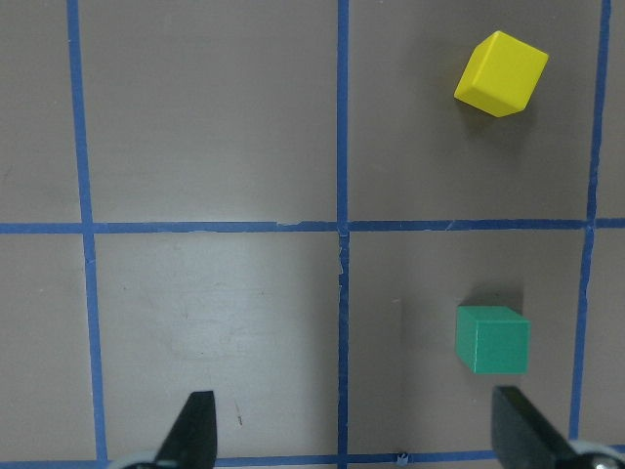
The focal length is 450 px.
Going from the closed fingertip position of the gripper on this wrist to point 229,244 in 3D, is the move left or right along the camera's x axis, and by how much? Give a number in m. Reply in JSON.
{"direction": "left", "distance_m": 0.094}

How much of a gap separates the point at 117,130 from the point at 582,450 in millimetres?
567

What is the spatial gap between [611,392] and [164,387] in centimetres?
45.8

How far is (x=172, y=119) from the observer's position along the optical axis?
1.368 feet

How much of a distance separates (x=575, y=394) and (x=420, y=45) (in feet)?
1.257

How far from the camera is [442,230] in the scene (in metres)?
0.439

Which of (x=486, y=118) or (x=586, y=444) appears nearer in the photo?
(x=486, y=118)

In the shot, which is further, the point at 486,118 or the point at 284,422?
the point at 284,422

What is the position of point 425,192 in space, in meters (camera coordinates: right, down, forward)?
(0.106, -0.042, 0.434)

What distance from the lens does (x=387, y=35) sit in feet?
1.360

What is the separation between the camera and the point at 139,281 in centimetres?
43.5

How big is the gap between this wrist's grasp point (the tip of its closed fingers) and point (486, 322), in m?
0.279

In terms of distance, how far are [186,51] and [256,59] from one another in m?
0.064

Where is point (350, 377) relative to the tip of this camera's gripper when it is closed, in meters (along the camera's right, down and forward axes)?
(0.023, 0.084, 0.295)

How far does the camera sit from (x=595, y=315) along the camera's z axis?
0.456 metres

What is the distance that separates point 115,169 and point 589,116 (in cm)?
45.0

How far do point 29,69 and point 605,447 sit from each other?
2.230ft

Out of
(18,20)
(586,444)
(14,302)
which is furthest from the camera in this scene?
(586,444)

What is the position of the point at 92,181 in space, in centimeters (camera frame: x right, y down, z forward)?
(-20.7, -5.1, 42.2)

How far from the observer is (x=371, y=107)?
422mm

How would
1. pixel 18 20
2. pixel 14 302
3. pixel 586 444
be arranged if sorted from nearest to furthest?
1. pixel 18 20
2. pixel 14 302
3. pixel 586 444

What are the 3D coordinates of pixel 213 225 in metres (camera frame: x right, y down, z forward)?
(-0.097, -0.011, 0.431)

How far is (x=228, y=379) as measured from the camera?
1.479ft

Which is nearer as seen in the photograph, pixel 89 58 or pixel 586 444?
pixel 89 58

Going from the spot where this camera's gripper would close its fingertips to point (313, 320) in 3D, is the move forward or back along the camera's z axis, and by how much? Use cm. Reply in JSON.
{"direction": "forward", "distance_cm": 28.6}

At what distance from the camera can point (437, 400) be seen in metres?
0.461

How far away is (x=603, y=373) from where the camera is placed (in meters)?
0.464
